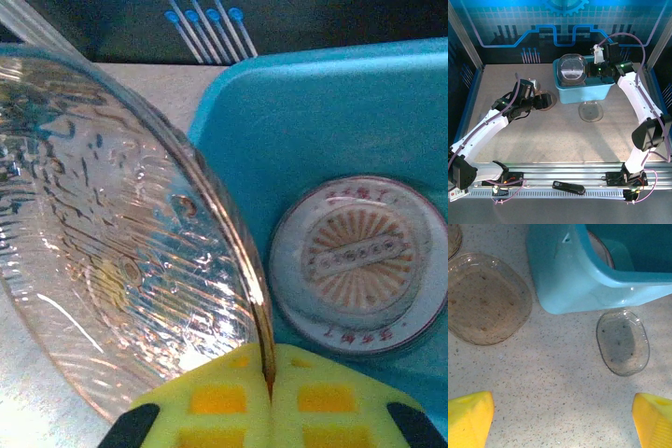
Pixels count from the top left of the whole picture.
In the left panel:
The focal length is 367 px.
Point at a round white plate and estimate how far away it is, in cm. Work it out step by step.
Location: (363, 266)
Opposite edges: (292, 322), (433, 206)
Apparent size = sqrt((433 - 292)**2 + (322 - 206)**2) = 183 px
True size ~ 17.1 cm
Depth = focal length * true size / apparent size = 367 * 17.1 / 183 = 34.3 cm
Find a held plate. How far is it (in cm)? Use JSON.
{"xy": [106, 214], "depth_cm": 12.4}
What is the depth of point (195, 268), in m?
0.119
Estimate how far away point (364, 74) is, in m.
0.247
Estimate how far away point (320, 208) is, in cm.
38.5
